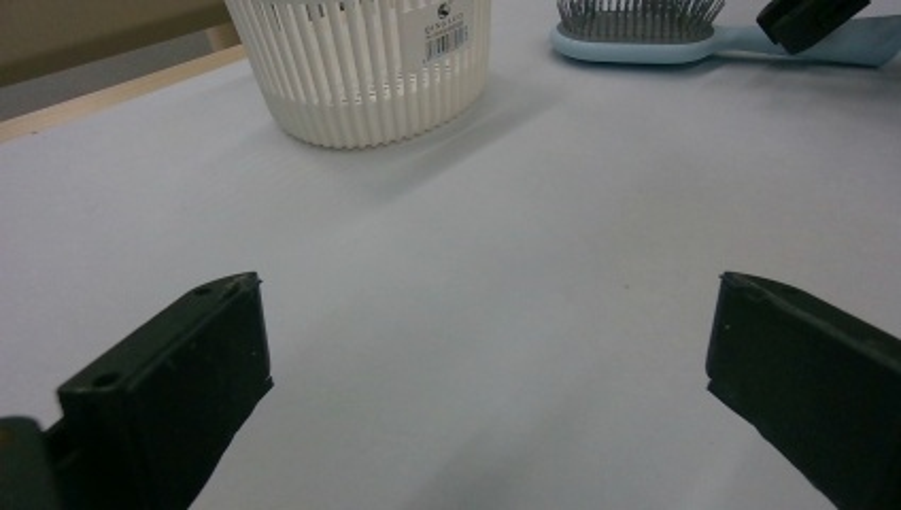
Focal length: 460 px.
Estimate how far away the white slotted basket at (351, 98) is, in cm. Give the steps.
True size ≈ 13.5 cm
Edge pixels: (256, 74), (485, 74)
Size in pixels = 485 - 256 = 229 px
Depth = focal length × true size / size in pixels = 460 × 13.5 / 229 = 27.1 cm
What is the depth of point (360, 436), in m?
0.15
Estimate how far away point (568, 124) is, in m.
0.29
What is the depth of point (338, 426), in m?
0.16
